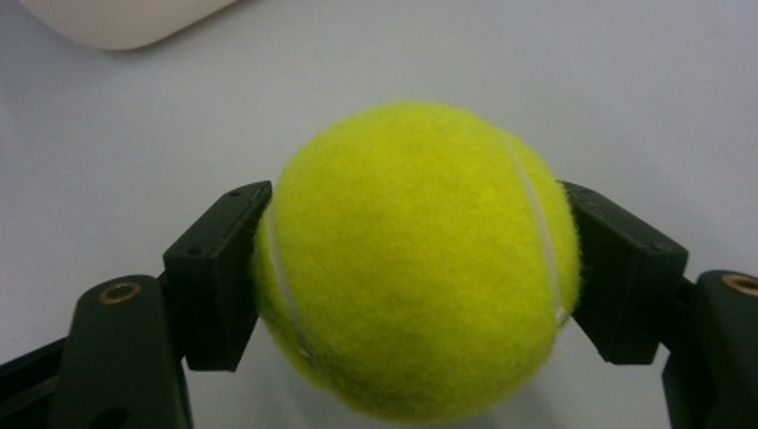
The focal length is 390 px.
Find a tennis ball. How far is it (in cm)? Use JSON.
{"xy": [417, 252], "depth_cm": 6.4}
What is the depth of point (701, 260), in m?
0.131
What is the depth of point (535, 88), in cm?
15.6
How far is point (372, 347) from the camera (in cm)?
6.6
